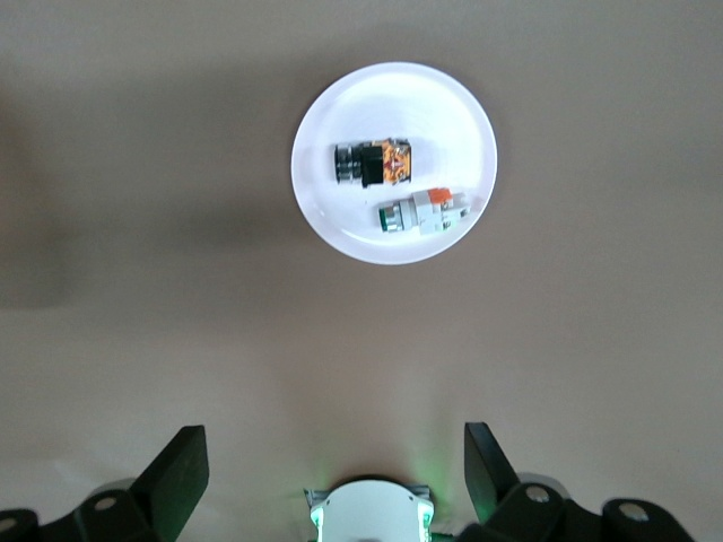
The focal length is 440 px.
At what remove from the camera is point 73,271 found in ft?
1.53

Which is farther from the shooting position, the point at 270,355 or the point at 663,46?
the point at 270,355

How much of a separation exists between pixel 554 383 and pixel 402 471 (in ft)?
0.83

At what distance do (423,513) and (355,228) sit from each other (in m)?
0.47

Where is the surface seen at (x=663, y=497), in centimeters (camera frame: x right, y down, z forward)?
(46.1, 34.6, 66.7)

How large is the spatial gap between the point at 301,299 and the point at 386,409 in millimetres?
198

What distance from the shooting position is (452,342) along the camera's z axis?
51.4 cm

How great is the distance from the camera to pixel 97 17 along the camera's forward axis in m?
0.35

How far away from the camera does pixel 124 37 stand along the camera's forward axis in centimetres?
35.5

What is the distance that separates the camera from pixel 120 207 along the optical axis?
16.90 inches

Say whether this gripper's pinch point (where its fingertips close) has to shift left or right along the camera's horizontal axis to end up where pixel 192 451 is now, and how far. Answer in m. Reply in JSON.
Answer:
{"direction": "left", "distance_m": 0.043}

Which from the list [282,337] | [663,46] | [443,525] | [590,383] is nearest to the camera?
[663,46]

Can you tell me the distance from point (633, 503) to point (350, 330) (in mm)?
414

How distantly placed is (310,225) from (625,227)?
31.9cm

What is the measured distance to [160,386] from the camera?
21.68 inches

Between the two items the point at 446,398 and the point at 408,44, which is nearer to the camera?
the point at 408,44

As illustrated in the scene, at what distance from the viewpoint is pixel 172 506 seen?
12.2 centimetres

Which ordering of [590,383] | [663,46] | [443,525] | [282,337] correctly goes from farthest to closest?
[443,525] → [590,383] → [282,337] → [663,46]

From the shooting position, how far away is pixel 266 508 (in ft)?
2.25

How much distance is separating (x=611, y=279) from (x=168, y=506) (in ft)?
1.57

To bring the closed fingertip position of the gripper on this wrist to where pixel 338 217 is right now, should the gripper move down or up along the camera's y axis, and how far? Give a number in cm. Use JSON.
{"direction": "up", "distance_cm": 11.4}

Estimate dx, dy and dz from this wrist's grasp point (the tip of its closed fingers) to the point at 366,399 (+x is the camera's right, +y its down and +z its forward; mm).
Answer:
(14, 102, 397)

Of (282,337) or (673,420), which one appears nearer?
(282,337)

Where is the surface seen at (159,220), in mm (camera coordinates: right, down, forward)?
(-205, -52, 437)

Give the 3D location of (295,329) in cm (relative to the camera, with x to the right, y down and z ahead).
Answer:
(-7.9, 6.5, 50.4)

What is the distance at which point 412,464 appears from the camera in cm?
62.6

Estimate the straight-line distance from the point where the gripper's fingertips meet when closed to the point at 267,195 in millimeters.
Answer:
305
